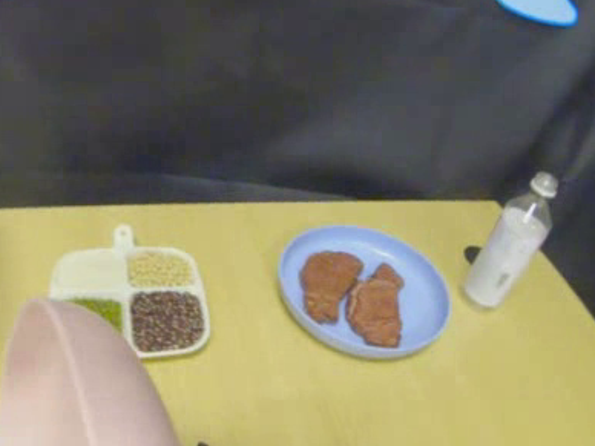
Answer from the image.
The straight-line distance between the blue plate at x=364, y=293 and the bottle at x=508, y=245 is 18.8 cm.
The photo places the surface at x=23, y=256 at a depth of 51.3 cm.
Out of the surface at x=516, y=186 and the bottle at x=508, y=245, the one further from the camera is the surface at x=516, y=186.
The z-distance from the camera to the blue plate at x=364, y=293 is 57.2 cm.
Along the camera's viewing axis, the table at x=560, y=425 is 46.9 cm out.
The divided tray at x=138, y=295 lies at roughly 49.0 cm from the camera.
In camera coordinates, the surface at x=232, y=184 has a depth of 84.7 cm.
